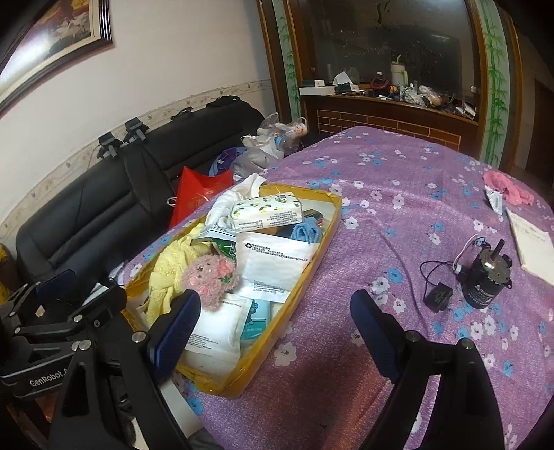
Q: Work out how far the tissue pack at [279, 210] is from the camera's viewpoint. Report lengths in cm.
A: I'd say 22.2 centimetres.
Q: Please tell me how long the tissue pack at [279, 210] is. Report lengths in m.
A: around 0.076 metres
